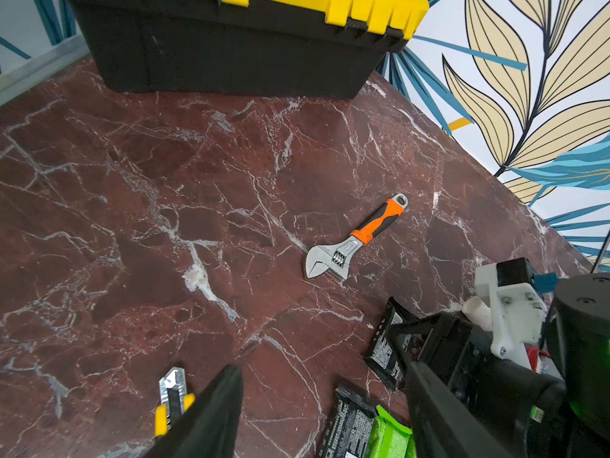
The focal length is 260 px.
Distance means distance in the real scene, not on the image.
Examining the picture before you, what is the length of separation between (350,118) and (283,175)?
16.3 cm

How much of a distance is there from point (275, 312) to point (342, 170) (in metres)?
0.21

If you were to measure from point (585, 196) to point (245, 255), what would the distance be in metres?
0.68

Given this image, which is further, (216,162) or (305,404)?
(216,162)

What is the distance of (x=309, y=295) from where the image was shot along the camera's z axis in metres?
0.30

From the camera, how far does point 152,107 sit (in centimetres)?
30.4

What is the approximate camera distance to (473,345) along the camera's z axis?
18.7cm

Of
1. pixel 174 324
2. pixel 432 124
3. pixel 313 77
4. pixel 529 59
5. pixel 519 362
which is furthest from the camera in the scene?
pixel 432 124

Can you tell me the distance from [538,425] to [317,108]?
1.294 ft

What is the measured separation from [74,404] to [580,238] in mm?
897

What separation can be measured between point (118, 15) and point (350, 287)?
32.8 centimetres

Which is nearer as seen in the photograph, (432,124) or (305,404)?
(305,404)

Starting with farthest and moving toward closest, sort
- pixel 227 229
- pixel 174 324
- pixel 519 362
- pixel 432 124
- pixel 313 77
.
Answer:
pixel 432 124, pixel 313 77, pixel 227 229, pixel 174 324, pixel 519 362

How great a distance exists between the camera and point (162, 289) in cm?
25.2

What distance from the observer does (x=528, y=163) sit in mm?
492

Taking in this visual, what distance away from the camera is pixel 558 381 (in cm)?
15.8

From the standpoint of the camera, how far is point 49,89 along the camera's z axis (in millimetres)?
274

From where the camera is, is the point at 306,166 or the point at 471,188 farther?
the point at 471,188

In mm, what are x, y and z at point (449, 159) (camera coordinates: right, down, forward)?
(277, -125, 474)

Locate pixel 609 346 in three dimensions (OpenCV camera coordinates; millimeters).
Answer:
(133, 48, 103)

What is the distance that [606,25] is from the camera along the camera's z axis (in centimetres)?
31.9

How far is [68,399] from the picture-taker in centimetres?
20.9

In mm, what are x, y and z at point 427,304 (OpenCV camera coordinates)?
(173, 99, 352)
